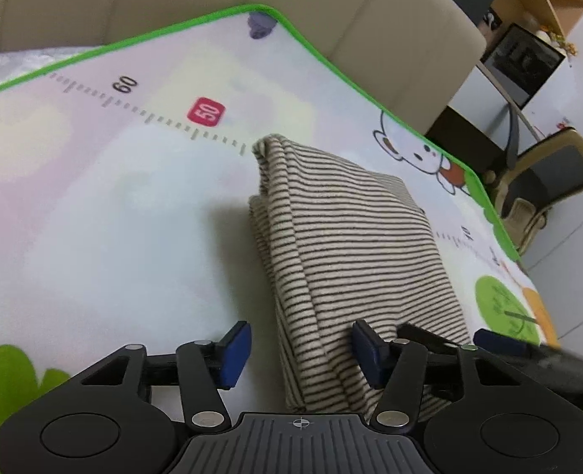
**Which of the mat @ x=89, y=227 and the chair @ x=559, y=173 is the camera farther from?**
The chair

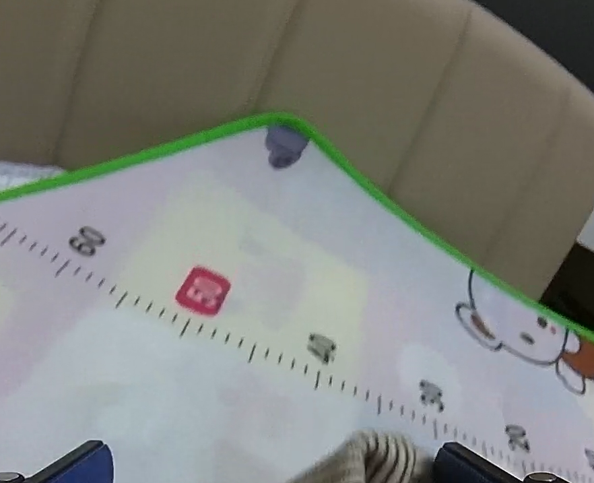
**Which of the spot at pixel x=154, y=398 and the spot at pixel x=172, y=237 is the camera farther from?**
The spot at pixel x=172, y=237

